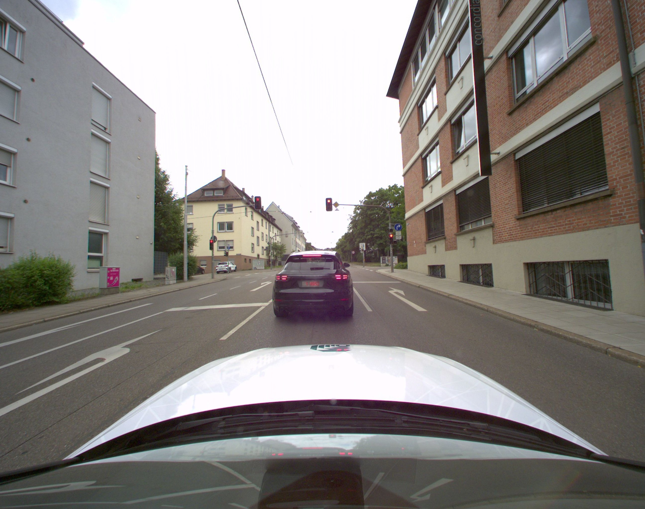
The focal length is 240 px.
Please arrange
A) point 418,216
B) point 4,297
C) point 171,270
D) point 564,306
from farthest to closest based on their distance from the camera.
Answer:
point 418,216 > point 171,270 > point 4,297 > point 564,306

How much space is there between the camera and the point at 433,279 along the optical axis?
502 inches

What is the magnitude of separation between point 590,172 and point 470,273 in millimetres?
6461

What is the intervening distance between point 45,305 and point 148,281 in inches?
327

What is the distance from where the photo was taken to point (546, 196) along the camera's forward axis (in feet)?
23.9

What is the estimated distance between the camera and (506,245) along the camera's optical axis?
8.73 metres

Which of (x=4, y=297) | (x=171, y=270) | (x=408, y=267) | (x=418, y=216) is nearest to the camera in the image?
(x=4, y=297)

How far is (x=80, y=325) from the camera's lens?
6.24 meters

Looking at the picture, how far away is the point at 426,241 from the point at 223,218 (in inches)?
1260

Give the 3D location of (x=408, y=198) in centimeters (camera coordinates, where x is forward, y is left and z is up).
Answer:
(1911, -649, 425)

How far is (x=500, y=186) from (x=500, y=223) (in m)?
1.35

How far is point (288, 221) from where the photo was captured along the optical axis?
69153mm

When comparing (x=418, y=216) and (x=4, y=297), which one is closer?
(x=4, y=297)

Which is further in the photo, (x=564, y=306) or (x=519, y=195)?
(x=519, y=195)

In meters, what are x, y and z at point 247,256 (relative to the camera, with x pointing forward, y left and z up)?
(40.37, 13.22, -0.64)

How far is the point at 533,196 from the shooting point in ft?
25.3

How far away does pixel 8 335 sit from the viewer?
5.78m

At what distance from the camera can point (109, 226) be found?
565 inches

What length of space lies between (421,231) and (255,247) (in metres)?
34.2

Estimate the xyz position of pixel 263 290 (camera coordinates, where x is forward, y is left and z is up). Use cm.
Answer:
(1114, 292, -169)

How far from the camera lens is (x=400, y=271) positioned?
1950cm

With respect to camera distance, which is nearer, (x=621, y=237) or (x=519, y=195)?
(x=621, y=237)

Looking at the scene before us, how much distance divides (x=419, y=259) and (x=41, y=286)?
61.9 ft
